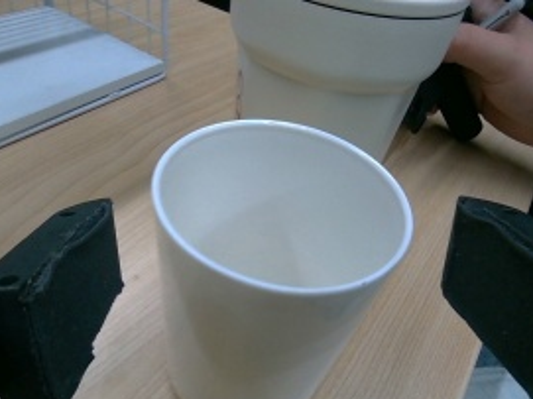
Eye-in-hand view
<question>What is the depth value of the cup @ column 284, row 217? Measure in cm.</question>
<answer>~15.8 centimetres</answer>
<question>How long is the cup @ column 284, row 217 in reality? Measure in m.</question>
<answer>~0.104 metres</answer>
